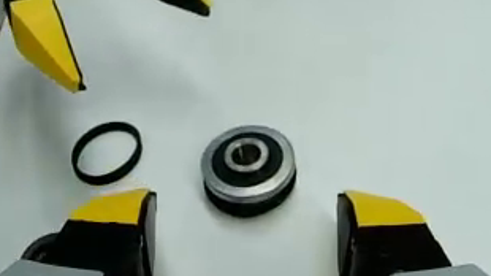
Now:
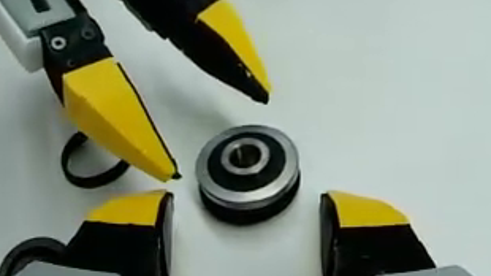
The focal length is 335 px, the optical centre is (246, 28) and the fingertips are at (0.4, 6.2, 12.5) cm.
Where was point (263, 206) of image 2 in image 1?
[262, 200]
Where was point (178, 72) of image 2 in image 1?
[179, 71]
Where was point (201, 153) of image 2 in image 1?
[206, 151]
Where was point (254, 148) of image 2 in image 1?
[254, 147]
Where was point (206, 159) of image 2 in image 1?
[210, 157]
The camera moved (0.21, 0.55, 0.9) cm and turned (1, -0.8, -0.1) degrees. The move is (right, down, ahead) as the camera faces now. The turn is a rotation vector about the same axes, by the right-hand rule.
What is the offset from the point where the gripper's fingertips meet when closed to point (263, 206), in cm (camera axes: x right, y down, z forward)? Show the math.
Same point in image 1: (262, 200)
Lens distortion: too large to triangulate
Depth ≈ 11.3 cm
Right of the camera ≈ 0.7 cm
Down from the camera ≈ 6.7 cm
Offset = (right, down, depth) − fingertips = (0.7, 6.7, 11.3) − (0.4, 6.2, 12.5) = (0.3, 0.5, -1.2) cm
Would the fingertips close on that exact spot? yes
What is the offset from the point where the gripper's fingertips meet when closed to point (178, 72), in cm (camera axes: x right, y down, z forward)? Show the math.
Same point in image 1: (179, 71)
Lens distortion: small
Without the rotation = (179, 71) rotated by (-1, 0.8, 0.1) degrees = (184, 77)
Shift in x = 184 − 178 = 6 px, too small to triangulate
Depth ≈ 22.2 cm
Right of the camera = (x − centre x) × depth / focal length = (178 − 246) × 22.2 / 335 = -4.5 cm
Down from the camera = (y − centre y) × depth / focal length = (72 − 28) × 22.2 / 335 = 2.9 cm
Offset = (right, down, depth) − fingertips = (-4.5, 2.9, 22.2) − (0.4, 6.2, 12.5) = (-4.9, -3.3, 9.7) cm
Would the fingertips close on that exact spot? no
